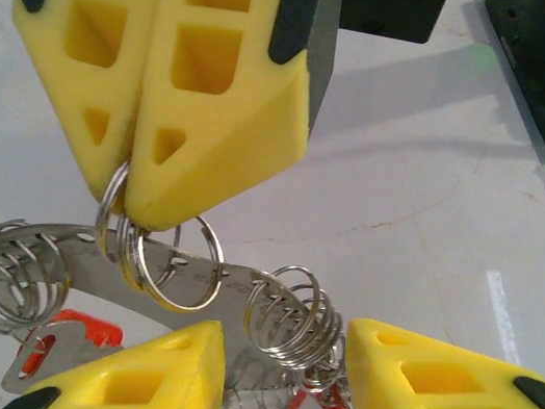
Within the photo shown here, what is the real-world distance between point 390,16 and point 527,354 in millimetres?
204

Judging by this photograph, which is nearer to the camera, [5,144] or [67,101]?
[67,101]

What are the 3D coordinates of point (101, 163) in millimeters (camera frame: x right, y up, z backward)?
(-28, 7, -67)

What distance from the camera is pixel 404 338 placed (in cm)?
7.9

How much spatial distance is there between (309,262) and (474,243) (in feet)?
0.35

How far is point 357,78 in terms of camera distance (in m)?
0.37

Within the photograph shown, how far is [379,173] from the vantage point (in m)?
0.31

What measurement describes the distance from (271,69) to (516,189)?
0.917 ft

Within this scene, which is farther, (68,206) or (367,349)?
(68,206)

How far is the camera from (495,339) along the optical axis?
22.9 centimetres

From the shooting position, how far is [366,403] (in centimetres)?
7.6

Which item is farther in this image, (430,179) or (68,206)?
(68,206)

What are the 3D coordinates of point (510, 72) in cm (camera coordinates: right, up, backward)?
(20.9, 11.6, -35.0)

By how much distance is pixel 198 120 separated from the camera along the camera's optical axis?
6.3 cm

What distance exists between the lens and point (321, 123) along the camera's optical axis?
345 millimetres

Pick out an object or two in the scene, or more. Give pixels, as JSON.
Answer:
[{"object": "band", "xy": [115, 222]}, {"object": "keyring", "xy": [199, 274]}]

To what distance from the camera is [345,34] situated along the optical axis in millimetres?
413

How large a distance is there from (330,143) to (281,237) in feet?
0.31
